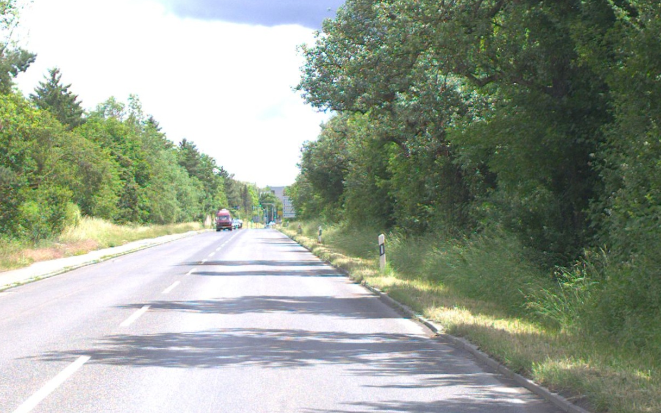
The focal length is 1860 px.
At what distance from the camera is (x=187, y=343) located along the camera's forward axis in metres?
22.7

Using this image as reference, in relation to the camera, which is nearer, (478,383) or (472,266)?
(478,383)

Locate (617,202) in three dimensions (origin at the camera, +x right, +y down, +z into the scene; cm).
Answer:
(494, -6, 3216)

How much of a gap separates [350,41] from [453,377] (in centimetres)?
3553

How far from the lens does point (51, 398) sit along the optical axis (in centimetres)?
1571

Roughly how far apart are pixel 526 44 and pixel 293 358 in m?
14.0

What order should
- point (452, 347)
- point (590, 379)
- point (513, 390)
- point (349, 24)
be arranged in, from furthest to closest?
point (349, 24) → point (452, 347) → point (513, 390) → point (590, 379)

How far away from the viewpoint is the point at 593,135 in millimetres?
31047

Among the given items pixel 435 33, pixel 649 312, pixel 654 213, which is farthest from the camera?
pixel 435 33

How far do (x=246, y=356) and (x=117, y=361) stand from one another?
162cm

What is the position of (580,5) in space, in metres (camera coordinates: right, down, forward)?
(4.07, -3.25, 30.55)

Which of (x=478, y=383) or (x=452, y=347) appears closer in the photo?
(x=478, y=383)

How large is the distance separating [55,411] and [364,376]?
14.1 ft

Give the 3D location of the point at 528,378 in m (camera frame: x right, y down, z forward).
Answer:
(1.84, 1.59, 17.34)

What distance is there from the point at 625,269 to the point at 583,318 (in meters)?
0.91

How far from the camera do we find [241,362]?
19836 mm

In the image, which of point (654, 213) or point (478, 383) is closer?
point (478, 383)

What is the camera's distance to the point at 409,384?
17358 mm

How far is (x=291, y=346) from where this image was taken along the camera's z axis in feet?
71.6

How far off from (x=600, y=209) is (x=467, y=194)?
20.4m

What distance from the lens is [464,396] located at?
16.1 m

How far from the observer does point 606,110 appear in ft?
103

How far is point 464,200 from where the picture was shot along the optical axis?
2058 inches
